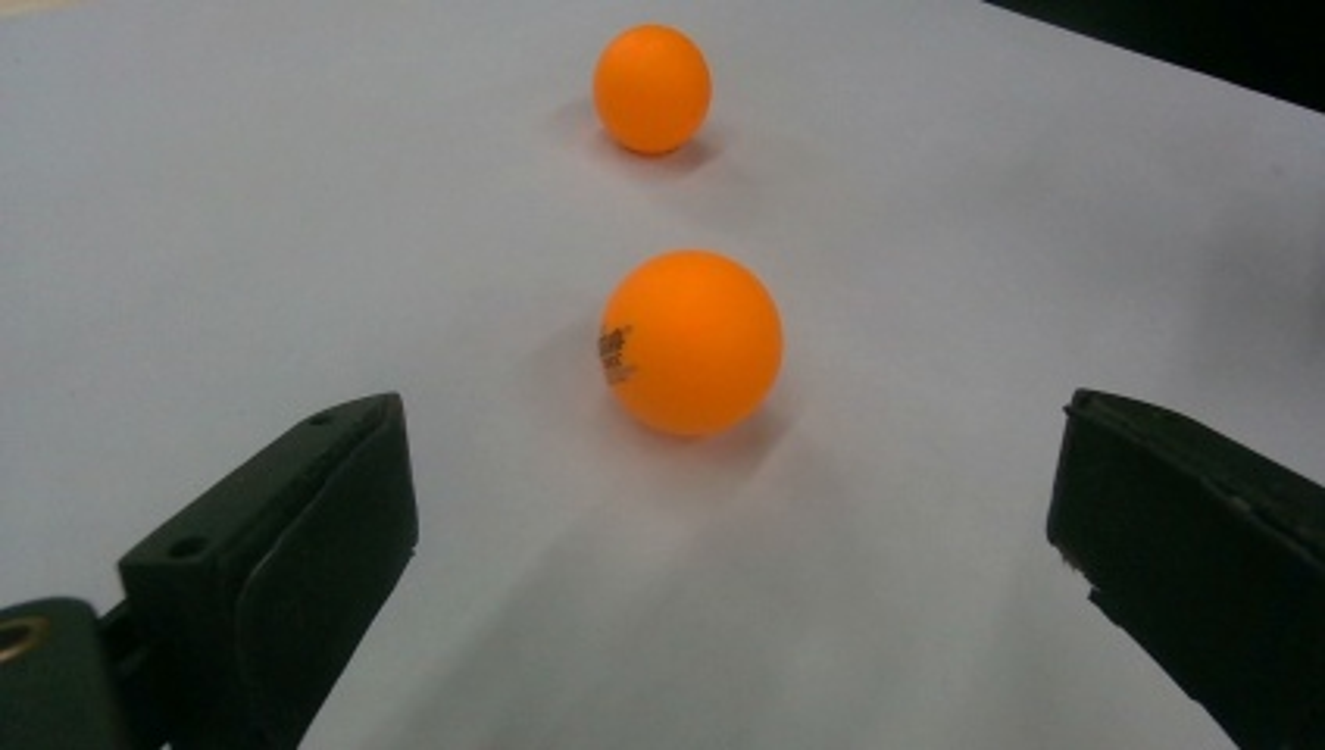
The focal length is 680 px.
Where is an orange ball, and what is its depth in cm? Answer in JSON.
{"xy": [692, 323], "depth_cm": 13.2}
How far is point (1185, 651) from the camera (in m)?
0.065
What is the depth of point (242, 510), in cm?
5.8
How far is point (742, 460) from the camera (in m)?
0.156
